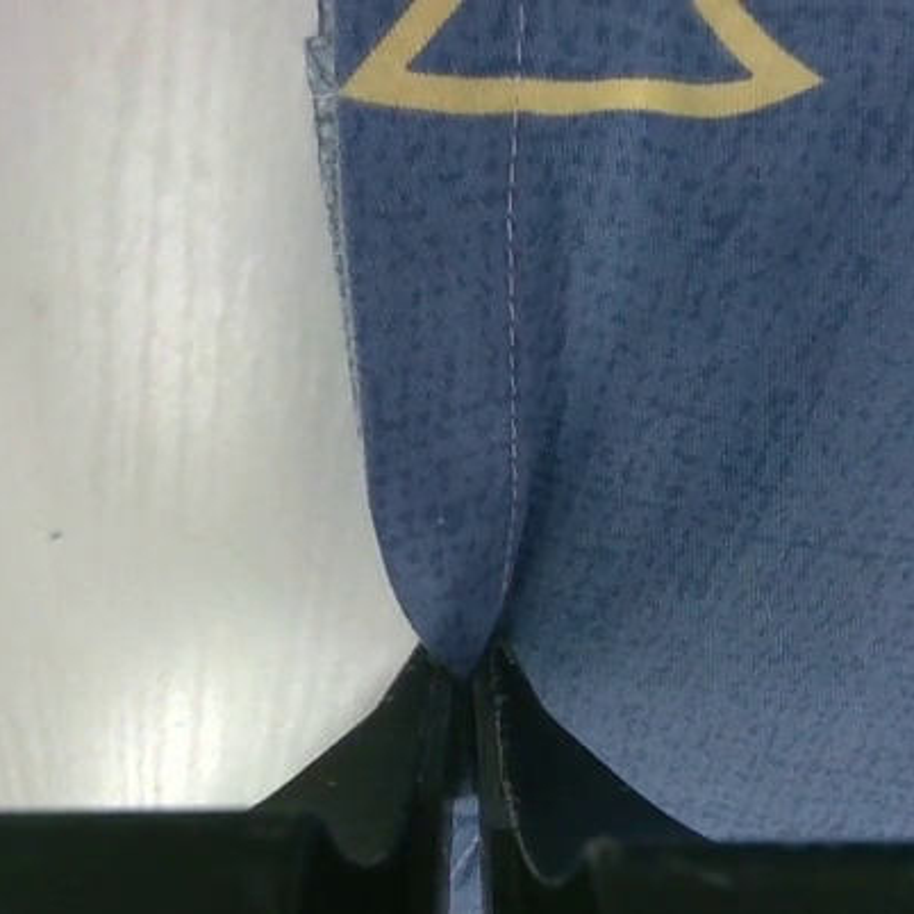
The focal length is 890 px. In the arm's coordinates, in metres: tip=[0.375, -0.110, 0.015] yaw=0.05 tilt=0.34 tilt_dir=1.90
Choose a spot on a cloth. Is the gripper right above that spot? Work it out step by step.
Cloth: pixel (812, 455)
Spot straight below the gripper: (465, 661)
Error right in the image: about 0.047 m
Error up in the image: about 0.043 m
Image right, in the arm's axes = (cos(yaw), sin(yaw)) = (cos(0.05), sin(0.05)) = (0.999, 0.050)
Image up, in the arm's axes = (-sin(yaw), cos(yaw)) = (-0.050, 0.999)
Move = error right * image right + error up * image up = 0.047 * (0.999, 0.050) + 0.043 * (-0.050, 0.999) = (0.045, 0.045) m
Goal = tip + move = (0.375, -0.110) + (0.045, 0.045) = (0.420, -0.065) m
Length of the move = sqrt(0.045^2 + 0.045^2) = 0.064 m
Lined up (within 0.02 m)? 0.064 >= 0.02, so no
